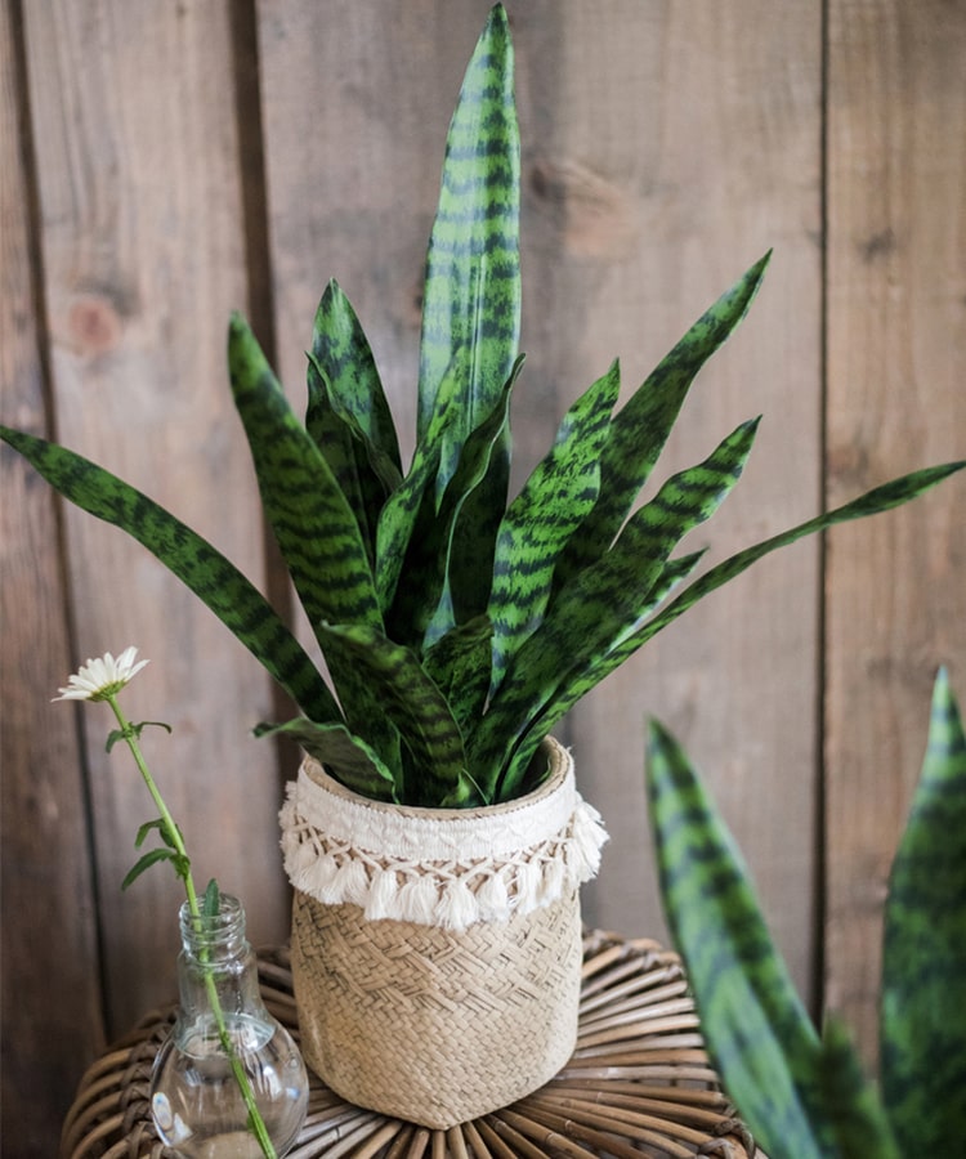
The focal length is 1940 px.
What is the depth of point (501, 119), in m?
0.954
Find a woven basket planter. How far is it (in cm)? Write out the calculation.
Location: (437, 942)
Edges: (417, 1119), (452, 810)
Apparent span = √((452 − 417)² + (1119 − 810)²) = 311 px
Physical span ≈ 15.2 cm
Depth = focal length × physical span / apparent span = 1940 × 15.2 / 311 = 94.8 cm
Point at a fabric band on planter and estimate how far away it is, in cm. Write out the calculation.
Location: (441, 851)
Edges: (284, 849), (598, 851)
Apparent span = √((598 − 284)² + (851 − 849)²) = 314 px
Physical span ≈ 15.0 cm
Depth = focal length × physical span / apparent span = 1940 × 15.0 / 314 = 92.7 cm
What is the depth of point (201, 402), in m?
1.171
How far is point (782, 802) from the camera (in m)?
1.274
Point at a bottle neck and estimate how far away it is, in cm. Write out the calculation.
Location: (218, 962)
Edges: (222, 895), (226, 1014)
Apparent span = √((226 − 222)² + (1014 − 895)²) = 119 px
Physical span ≈ 5.7 cm
Depth = focal length × physical span / apparent span = 1940 × 5.7 / 119 = 92.9 cm
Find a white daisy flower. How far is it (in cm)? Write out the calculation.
Location: (102, 676)
Edges: (54, 699), (146, 661)
Apparent span = √((146 − 54)² + (699 − 661)²) = 100 px
Physical span ≈ 4.7 cm
Depth = focal length × physical span / apparent span = 1940 × 4.7 / 100 = 91.2 cm
